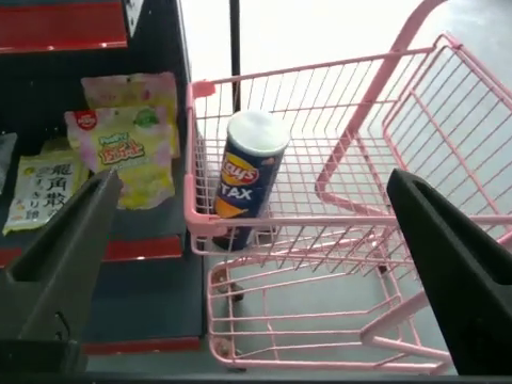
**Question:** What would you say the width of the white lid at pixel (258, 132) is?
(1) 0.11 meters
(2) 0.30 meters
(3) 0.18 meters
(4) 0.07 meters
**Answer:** (4)

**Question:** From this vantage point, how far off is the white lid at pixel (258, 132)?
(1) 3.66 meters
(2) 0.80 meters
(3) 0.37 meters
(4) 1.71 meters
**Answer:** (3)

